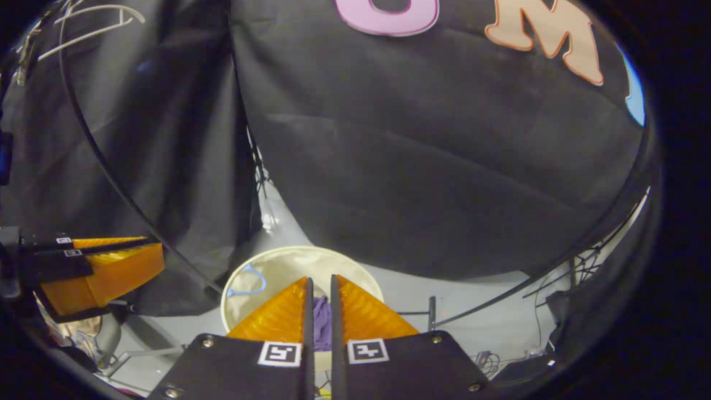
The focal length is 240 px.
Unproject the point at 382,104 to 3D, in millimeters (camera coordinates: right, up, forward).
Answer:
(78, 280, 555)

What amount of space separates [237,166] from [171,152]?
0.280 metres

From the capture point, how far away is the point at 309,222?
40.63 inches

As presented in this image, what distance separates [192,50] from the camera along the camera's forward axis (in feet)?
1.343

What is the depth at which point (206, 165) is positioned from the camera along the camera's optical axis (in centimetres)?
68.2

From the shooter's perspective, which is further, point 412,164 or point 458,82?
point 412,164

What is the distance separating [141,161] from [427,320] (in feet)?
4.224

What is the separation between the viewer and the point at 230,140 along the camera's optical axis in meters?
0.700

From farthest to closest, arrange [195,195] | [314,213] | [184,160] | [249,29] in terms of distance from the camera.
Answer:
[314,213] > [195,195] > [184,160] > [249,29]

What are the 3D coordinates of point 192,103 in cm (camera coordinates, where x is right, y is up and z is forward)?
(-49.7, 34.4, 52.6)

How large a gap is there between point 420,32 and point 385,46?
0.101 metres

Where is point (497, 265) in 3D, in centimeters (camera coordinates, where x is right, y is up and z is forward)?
(58.5, -30.4, 77.7)

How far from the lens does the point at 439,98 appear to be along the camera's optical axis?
0.491 m

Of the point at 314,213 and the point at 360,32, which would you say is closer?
the point at 360,32

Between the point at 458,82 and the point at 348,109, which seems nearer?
the point at 458,82

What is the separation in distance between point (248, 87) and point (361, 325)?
0.820 meters

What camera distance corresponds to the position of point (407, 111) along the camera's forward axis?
54.5 centimetres

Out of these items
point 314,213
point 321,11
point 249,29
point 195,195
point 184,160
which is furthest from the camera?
point 314,213

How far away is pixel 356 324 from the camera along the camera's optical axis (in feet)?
0.286

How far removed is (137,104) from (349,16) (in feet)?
2.139

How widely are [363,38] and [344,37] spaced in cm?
5.1

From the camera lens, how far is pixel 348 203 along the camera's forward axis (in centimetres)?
85.2

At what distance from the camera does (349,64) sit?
1.647 feet
